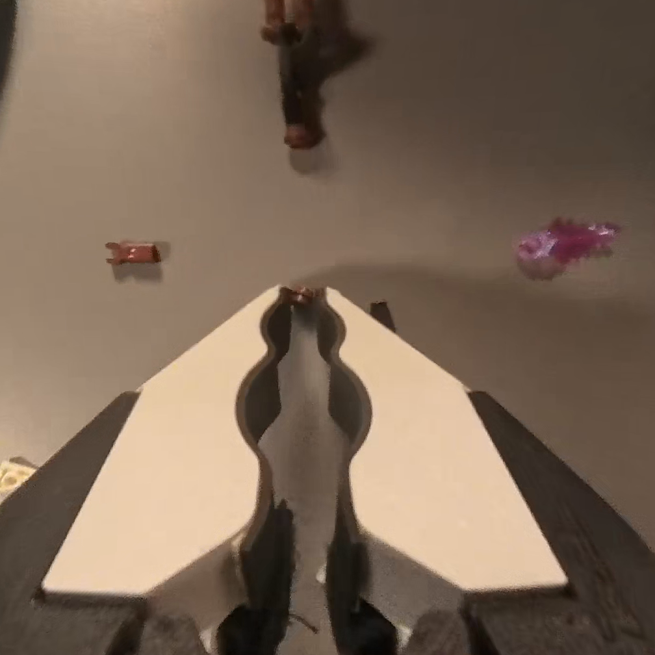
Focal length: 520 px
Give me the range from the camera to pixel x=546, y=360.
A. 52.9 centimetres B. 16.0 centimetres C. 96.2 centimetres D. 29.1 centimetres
B. 16.0 centimetres
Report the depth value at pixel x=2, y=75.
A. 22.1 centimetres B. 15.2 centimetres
B. 15.2 centimetres
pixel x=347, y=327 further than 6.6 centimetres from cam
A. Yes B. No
A. Yes
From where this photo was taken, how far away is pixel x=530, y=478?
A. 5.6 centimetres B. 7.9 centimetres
B. 7.9 centimetres
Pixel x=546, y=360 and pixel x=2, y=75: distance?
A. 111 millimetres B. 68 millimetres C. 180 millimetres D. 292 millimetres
C. 180 millimetres
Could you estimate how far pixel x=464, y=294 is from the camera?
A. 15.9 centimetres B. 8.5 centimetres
A. 15.9 centimetres
